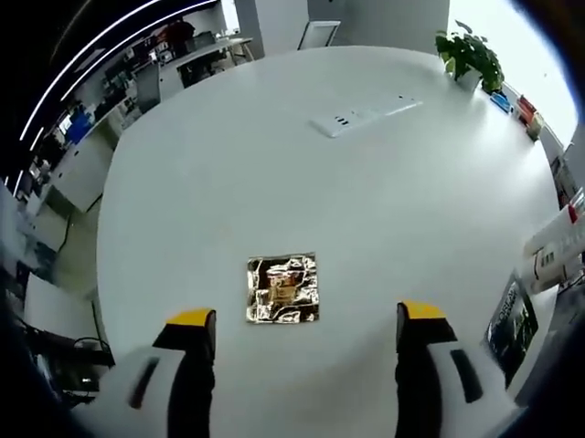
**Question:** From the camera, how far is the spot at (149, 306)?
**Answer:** The z-distance from the camera to the spot at (149, 306) is 6.3 in.

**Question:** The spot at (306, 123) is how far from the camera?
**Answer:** Measured from the camera, the spot at (306, 123) is 11.0 in away.

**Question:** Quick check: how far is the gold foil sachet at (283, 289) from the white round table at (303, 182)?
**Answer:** Straight-line distance, the gold foil sachet at (283, 289) to the white round table at (303, 182): 4.8 in.

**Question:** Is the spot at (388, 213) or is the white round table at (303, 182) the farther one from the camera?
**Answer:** Comparing the white round table at (303, 182) and the spot at (388, 213), the more distant object is the white round table at (303, 182).

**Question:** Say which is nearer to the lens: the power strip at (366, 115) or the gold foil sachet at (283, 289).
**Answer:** The nearer to the camera, of the power strip at (366, 115) and the gold foil sachet at (283, 289), is the gold foil sachet.

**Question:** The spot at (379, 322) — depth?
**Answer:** The spot at (379, 322) has a depth from the camera of 5.6 in.

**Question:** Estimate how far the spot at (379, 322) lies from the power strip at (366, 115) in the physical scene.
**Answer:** The estimated distance from the spot at (379, 322) to the power strip at (366, 115) is 12.2 in.

